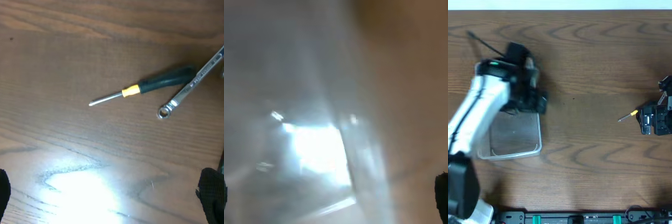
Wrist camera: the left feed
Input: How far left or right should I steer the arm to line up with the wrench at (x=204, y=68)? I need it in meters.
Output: 0.137 m right.
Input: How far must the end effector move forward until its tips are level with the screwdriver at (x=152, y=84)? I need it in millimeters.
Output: Approx. 187 mm.
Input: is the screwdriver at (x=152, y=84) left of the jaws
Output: No.
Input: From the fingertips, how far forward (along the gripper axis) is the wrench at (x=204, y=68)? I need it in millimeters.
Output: Approx. 194 mm.
